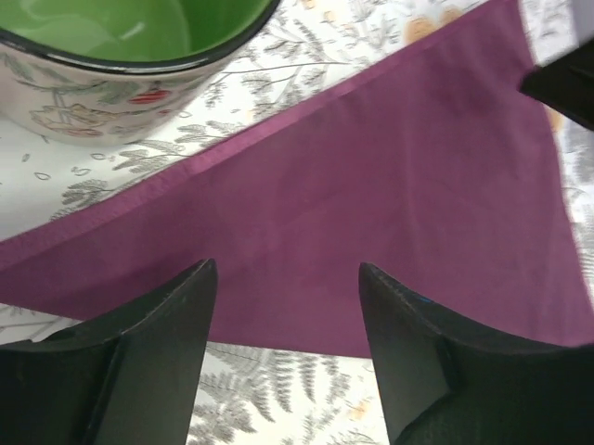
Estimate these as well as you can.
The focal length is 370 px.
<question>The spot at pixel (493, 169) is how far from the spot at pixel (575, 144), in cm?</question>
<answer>16.6 cm</answer>
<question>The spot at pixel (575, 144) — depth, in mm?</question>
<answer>404 mm</answer>
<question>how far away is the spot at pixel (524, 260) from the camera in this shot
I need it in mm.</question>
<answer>356 mm</answer>
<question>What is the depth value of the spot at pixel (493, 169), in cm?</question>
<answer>32.4 cm</answer>
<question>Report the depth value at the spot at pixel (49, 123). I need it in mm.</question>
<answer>124 mm</answer>
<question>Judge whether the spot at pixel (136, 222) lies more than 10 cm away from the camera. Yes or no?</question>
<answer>Yes</answer>
